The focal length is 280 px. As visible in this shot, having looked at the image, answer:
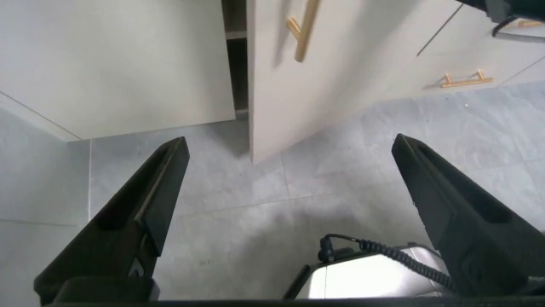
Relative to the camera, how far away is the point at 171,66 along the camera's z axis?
51.4 centimetres

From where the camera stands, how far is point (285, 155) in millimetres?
867

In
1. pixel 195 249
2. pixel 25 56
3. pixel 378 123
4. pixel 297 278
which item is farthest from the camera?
pixel 378 123

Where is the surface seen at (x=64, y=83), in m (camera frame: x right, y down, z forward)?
(-0.373, -0.133, 0.505)

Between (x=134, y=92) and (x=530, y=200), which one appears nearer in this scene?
(x=134, y=92)

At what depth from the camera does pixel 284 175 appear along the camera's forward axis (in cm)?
84.9

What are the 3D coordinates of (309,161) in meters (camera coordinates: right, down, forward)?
(0.121, 0.013, 0.867)

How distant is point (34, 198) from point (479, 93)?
1366 millimetres

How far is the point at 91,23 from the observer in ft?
1.29

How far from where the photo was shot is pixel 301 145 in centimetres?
88.1

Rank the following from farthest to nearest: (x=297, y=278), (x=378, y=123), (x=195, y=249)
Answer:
(x=378, y=123) → (x=195, y=249) → (x=297, y=278)

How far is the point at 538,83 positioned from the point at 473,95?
0.30 meters

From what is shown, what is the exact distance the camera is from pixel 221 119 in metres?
0.77

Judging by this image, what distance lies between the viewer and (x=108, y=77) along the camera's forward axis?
50.9 cm

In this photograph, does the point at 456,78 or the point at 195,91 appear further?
the point at 456,78

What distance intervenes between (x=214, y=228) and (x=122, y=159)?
34.0 centimetres

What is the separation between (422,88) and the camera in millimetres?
803

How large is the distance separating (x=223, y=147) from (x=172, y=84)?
1.046ft

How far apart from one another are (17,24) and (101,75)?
5.37 inches

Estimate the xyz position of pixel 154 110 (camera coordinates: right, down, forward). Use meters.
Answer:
(-0.269, -0.109, 0.650)

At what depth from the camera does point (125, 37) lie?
0.43 meters

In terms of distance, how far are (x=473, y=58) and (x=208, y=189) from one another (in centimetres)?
78.5

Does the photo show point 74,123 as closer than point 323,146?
Yes
